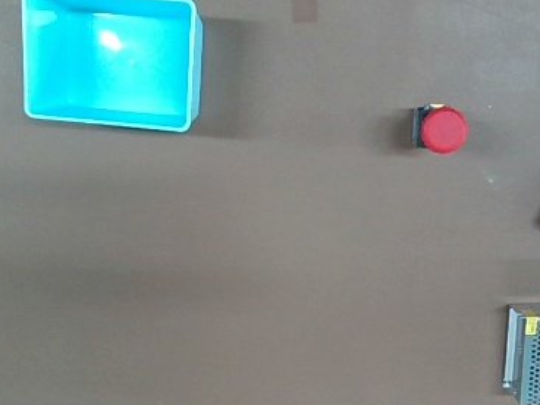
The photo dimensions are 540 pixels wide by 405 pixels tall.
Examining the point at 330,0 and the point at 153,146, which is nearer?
the point at 330,0

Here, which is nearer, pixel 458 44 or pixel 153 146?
pixel 458 44

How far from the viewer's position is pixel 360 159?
1.837ft

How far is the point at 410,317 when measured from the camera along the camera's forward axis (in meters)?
0.584

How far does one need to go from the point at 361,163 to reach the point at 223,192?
0.140 m

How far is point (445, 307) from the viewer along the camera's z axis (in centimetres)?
58.0

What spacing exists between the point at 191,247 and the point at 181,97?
0.490 ft

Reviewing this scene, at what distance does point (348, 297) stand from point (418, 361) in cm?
10.6

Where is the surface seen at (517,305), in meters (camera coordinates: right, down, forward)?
(0.257, 0.107, 0.571)

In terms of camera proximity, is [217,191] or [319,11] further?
[217,191]

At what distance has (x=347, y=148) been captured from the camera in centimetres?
55.9

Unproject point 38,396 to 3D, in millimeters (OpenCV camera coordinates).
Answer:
(-257, 217, 631)

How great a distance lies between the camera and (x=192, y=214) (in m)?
0.582

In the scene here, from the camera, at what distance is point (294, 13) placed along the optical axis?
0.541 meters

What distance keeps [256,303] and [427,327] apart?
0.600 feet

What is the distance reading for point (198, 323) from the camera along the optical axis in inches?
23.71

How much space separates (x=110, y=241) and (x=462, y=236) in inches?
14.17

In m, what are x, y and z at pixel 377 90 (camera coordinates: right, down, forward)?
(0.104, -0.107, 0.547)

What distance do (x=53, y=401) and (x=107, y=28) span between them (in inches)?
15.85

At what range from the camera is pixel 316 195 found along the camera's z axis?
0.569 m

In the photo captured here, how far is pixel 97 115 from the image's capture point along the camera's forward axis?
0.539 m
